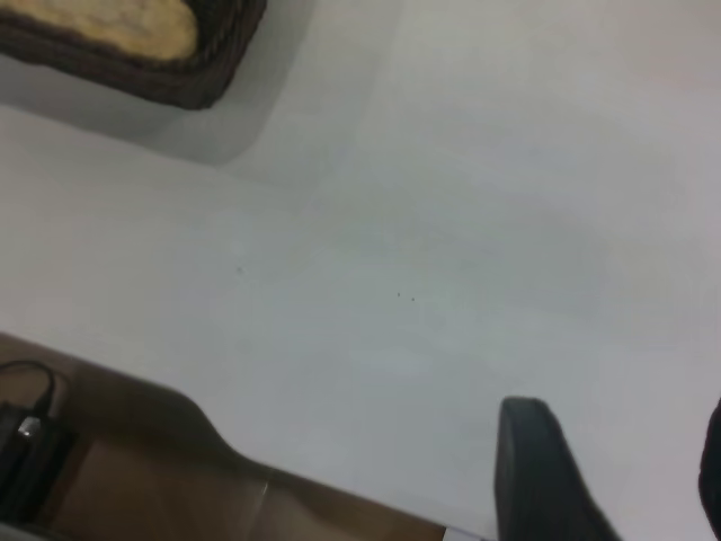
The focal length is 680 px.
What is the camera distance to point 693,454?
415mm

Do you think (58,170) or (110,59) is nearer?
(110,59)

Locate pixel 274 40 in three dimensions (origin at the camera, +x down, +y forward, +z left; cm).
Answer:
(-17.6, 51.3, 6.0)

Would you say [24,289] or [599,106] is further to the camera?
[599,106]

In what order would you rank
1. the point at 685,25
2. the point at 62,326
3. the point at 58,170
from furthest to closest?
the point at 685,25
the point at 58,170
the point at 62,326

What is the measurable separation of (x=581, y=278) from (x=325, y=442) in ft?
0.649

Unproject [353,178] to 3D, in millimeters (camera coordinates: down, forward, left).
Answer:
(-68, 475, 1)

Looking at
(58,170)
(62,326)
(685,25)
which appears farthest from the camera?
(685,25)

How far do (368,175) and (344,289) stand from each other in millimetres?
86

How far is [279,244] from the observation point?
45.7 centimetres

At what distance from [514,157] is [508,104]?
0.143 ft

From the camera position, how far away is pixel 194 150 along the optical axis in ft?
1.575

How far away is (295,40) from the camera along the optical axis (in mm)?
513

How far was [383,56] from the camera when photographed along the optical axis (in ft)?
1.673

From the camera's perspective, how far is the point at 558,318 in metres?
0.443

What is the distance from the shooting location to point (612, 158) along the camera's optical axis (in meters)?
0.484

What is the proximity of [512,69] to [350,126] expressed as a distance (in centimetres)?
12.9

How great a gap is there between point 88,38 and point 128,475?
96.4 centimetres

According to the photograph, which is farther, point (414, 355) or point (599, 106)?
point (599, 106)

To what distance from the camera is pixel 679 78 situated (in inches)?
20.00

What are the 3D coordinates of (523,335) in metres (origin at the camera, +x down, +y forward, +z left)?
(0.038, 0.438, -0.108)

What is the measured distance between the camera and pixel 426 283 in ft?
1.474

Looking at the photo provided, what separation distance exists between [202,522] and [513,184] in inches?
36.46
